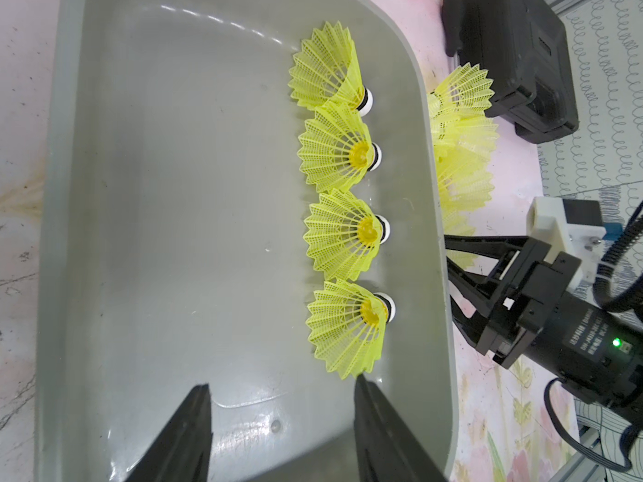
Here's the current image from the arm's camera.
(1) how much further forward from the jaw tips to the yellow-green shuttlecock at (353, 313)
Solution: 138mm or so.
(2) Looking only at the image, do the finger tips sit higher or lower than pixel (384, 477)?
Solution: In the image, the finger tips appear higher than pixel (384, 477).
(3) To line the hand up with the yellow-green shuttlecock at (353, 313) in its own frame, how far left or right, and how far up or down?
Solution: Go 58mm to the right and 89mm down.
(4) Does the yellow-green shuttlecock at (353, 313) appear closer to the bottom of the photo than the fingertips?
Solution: No.
